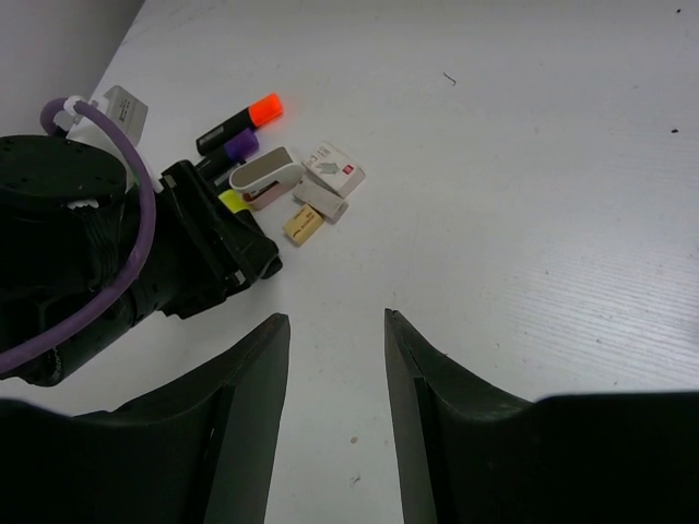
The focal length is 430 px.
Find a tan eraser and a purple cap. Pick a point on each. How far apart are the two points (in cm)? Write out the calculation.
Tan eraser: pixel (307, 221), depth ≈ 38.6 cm
Purple cap: pixel (244, 144), depth ≈ 44.2 cm
Offset in the image plane ≈ 11.0 cm
Depth offset = 44.2 − 38.6 = 5.6 cm
Total distance = √(offset in the image plane² + depth offset²) = √(11.0² + 5.6²) = 12.3 cm
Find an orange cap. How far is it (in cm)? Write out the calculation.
Position in the image: (265, 109)
Edge pixels: (250, 118), (280, 102)
Apparent size = √((280 − 250)² + (118 − 102)²) = 34 px
Real size ≈ 3.5 cm
Distance = focal length × real size ÷ apparent size = 430 × 3.5 ÷ 34 = 44.3 cm
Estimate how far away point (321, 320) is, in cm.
36.3
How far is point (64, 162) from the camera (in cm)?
18.6
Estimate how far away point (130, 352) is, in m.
0.42
